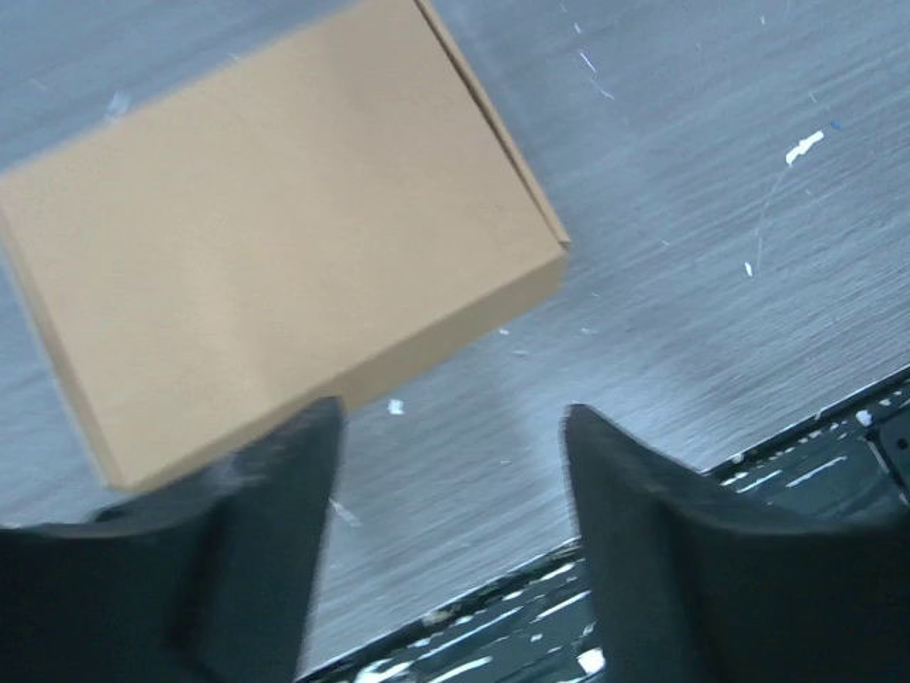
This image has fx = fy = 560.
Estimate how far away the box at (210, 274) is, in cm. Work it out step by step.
True size ≈ 26.2 cm
Edge pixels: (49, 354), (505, 131)
Size in the image = sqrt((505 - 49)^2 + (354 - 131)^2) = 508 px
Depth = focal length * true size / size in the image = 560 * 26.2 / 508 = 28.9 cm
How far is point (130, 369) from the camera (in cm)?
27.7
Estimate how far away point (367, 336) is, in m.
0.278
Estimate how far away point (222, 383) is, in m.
0.275
